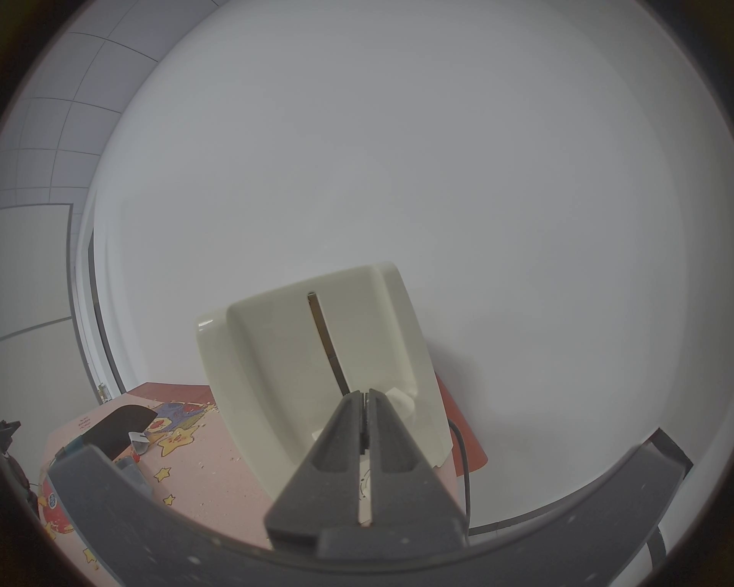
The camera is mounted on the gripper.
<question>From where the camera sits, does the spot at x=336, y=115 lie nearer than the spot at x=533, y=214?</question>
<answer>nope</answer>
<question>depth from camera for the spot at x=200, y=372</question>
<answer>approx. 43.4 centimetres</answer>
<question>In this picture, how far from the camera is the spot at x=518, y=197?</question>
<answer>approx. 22.9 centimetres</answer>
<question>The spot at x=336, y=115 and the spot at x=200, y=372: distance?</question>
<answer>approx. 68.8 centimetres</answer>
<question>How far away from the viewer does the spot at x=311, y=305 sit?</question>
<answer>approx. 9.0 centimetres</answer>
